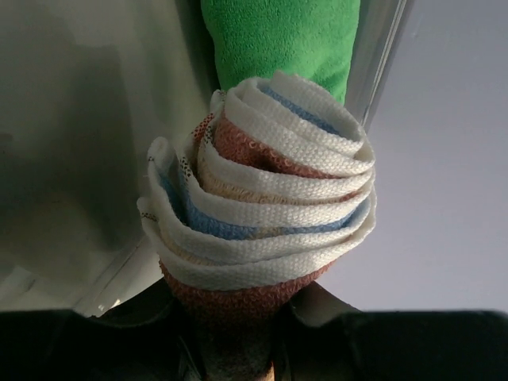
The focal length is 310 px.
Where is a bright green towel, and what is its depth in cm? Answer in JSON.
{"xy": [304, 37], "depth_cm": 14.0}
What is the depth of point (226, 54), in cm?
14.6
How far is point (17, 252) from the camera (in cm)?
11.3
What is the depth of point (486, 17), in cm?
18.6
